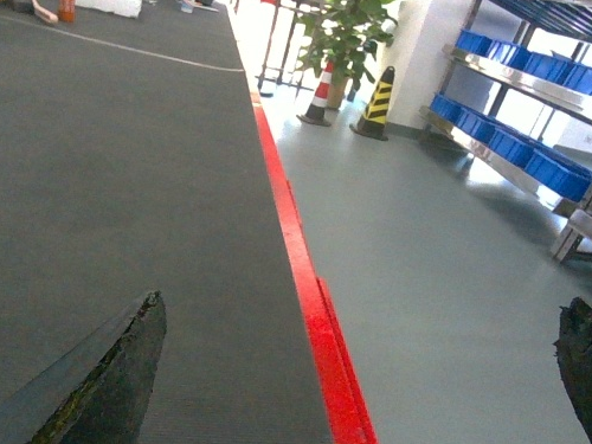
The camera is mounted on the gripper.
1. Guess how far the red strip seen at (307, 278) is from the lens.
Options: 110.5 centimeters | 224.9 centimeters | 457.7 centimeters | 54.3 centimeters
54.3 centimeters
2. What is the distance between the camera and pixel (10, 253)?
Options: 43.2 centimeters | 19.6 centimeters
43.2 centimeters
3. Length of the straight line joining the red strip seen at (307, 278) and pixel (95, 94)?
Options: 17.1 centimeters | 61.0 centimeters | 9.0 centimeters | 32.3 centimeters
61.0 centimeters
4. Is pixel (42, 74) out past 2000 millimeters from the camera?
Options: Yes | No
No
